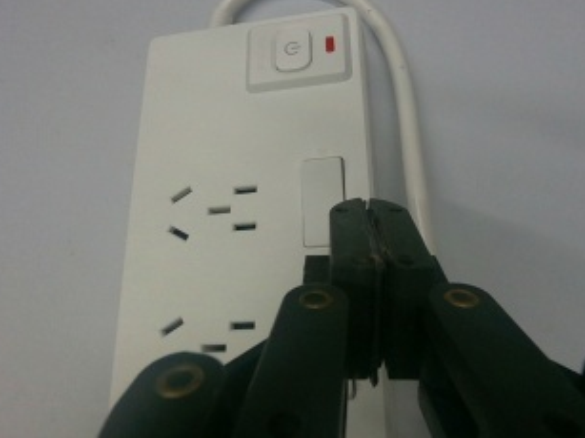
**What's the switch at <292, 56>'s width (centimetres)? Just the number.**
1.3

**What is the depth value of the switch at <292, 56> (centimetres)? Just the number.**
14.7

